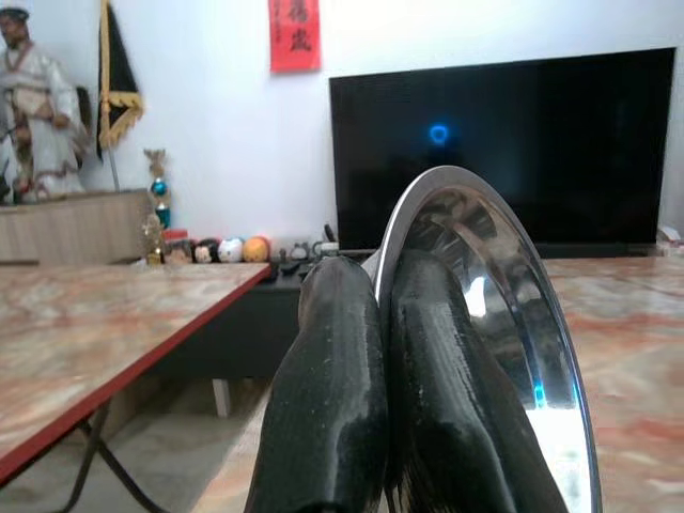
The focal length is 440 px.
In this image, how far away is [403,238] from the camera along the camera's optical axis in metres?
0.10

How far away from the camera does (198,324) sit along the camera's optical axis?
2.329 feet

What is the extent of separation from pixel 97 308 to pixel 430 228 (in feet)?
2.60

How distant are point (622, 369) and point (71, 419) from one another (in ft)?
1.88

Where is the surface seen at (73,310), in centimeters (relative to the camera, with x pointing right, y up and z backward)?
(-49.0, -9.8, -78.6)

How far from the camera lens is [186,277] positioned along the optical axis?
957 mm

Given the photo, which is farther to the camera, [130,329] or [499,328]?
[130,329]

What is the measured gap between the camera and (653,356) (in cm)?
47.0

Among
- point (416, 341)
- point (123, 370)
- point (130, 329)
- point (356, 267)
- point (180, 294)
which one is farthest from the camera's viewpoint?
point (180, 294)

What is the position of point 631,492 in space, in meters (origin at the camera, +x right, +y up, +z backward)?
(0.193, -0.158, -0.292)

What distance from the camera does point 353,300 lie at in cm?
7.4

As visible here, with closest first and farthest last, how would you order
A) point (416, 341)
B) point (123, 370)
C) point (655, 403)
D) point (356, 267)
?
point (416, 341)
point (356, 267)
point (655, 403)
point (123, 370)

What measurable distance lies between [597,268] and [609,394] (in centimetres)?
50.2

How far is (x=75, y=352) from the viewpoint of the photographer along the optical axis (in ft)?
1.93

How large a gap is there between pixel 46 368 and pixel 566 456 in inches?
23.36

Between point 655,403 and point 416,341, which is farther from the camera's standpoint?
point 655,403

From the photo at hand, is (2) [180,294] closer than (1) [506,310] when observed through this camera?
No

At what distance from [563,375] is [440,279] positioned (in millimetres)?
143

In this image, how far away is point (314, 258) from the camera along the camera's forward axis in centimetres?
168.5

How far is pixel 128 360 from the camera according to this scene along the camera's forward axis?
551 millimetres

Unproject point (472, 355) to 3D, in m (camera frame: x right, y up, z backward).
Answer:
(0.019, -0.015, -0.065)

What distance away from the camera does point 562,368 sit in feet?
0.64
